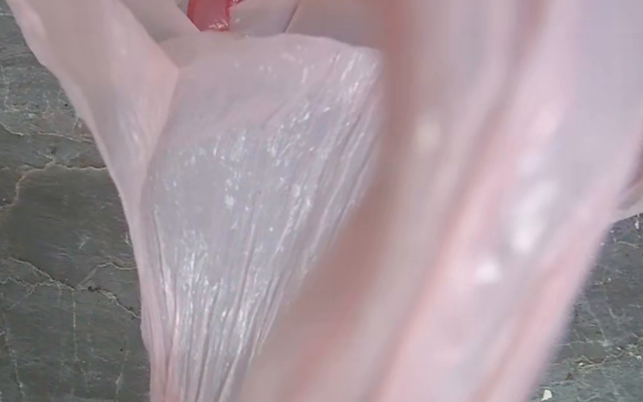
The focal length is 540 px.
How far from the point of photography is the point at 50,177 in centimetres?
24.1

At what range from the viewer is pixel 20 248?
22.8cm

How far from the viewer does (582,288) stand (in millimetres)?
315

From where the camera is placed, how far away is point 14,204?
0.232m

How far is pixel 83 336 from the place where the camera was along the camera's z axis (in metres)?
0.227

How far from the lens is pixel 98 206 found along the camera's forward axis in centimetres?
24.6
